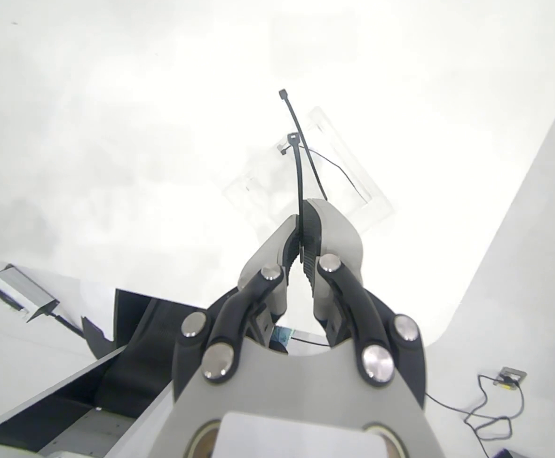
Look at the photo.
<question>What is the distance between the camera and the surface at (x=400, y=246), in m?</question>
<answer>Approx. 0.197 meters</answer>
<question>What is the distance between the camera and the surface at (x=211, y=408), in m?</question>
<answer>Approx. 0.058 meters</answer>
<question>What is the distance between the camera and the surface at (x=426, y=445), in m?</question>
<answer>Approx. 0.049 meters</answer>
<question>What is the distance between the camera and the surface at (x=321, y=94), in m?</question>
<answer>Approx. 0.164 meters</answer>
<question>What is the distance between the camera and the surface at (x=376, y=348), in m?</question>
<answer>Approx. 0.060 meters</answer>
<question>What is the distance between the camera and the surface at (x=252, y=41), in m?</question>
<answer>Approx. 0.159 meters</answer>
